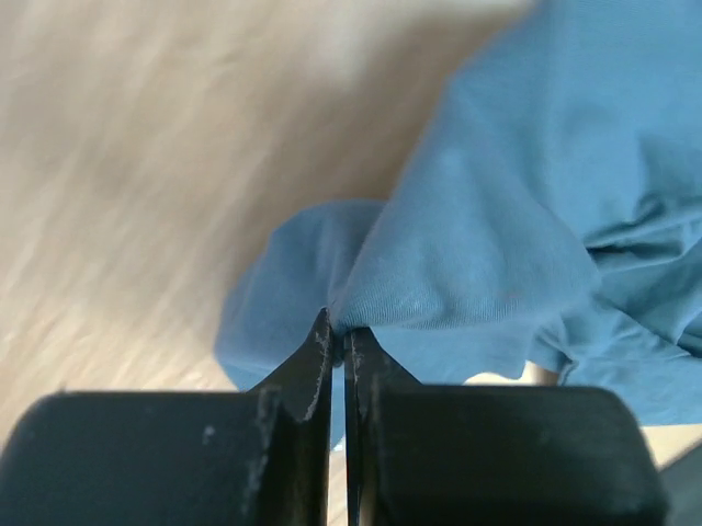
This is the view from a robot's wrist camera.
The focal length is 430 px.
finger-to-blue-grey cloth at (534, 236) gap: 4.2 inches
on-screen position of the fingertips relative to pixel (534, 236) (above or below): below
